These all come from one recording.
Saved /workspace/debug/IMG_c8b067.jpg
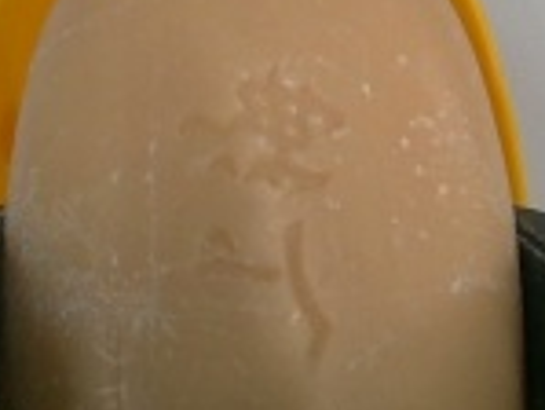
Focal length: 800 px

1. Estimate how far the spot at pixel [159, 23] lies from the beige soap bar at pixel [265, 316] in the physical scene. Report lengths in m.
approx 0.031 m
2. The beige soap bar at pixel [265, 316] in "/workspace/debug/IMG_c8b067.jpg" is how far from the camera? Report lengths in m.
Roughly 0.071 m from the viewpoint.
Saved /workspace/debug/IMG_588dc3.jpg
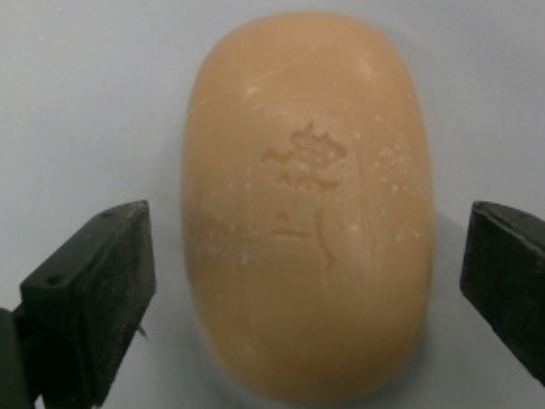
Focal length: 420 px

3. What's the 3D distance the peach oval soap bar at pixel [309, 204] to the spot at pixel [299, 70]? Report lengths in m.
Roughly 0.030 m in a straight line.
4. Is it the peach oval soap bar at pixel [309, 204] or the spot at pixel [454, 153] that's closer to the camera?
The peach oval soap bar at pixel [309, 204], by the look of it.
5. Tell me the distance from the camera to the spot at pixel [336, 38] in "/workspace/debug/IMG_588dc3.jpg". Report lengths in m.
Approximately 0.096 m.
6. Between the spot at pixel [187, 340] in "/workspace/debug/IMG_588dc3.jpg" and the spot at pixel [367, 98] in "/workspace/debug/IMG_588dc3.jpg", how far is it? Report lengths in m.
0.078 m
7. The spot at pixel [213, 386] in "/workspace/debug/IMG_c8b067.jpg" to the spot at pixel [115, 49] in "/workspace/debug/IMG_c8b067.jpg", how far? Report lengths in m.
About 0.035 m.
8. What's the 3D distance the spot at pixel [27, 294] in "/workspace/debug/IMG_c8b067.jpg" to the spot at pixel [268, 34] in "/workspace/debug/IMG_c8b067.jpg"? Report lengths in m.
The distance is about 0.036 m.
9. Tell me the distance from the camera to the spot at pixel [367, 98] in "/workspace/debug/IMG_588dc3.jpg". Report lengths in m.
That's 0.091 m.
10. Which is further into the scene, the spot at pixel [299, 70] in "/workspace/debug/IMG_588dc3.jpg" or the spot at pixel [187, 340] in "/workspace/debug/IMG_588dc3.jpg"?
the spot at pixel [187, 340] in "/workspace/debug/IMG_588dc3.jpg"
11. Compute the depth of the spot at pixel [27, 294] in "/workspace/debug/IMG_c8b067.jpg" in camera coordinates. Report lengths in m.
It's roughly 0.079 m from the lens.
